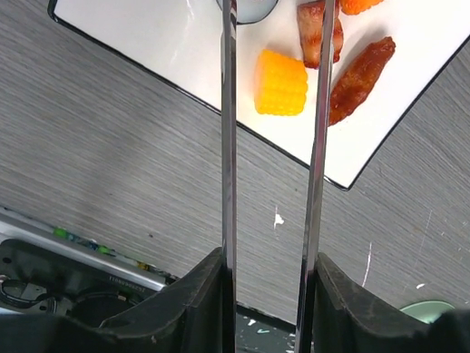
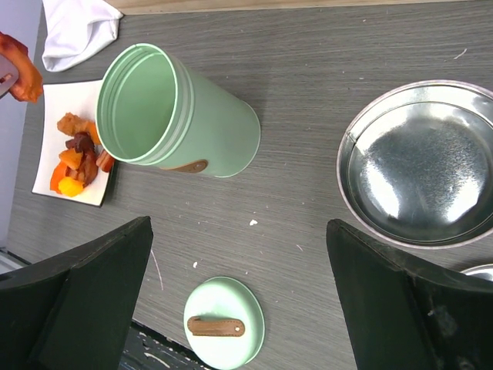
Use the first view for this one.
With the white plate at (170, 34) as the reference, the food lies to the right in the picture.
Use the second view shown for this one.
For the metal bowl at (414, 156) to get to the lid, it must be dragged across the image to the left.
